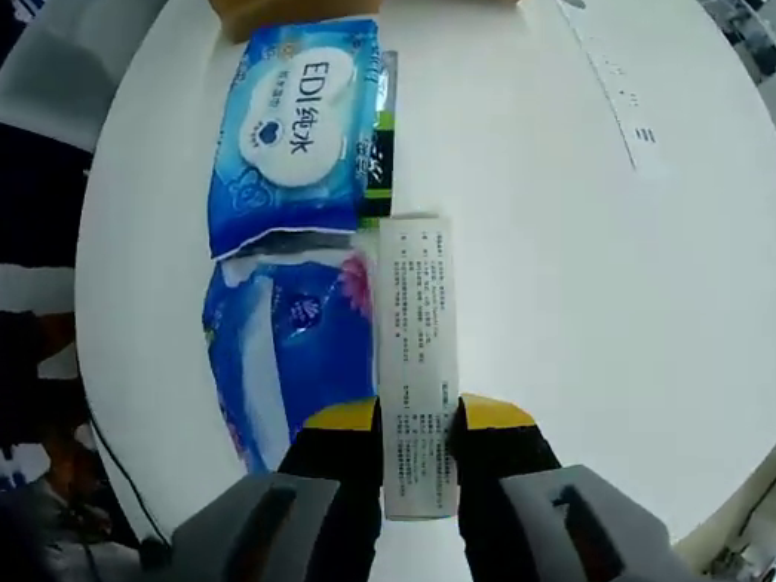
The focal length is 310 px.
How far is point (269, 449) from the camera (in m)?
0.114
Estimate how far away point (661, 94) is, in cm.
23.6
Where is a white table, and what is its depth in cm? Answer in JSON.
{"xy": [579, 207], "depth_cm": 20.6}
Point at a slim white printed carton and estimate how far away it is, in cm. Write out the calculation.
Position in the image: (417, 340)
Edges: (377, 368), (457, 365)
Apparent span = √((457 − 377)² + (368 − 365)²) = 80 px
Actual span ≈ 2.8 cm
Depth = focal length × actual span / apparent span = 310 × 2.8 / 80 = 10.8 cm
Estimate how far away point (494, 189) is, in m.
0.205
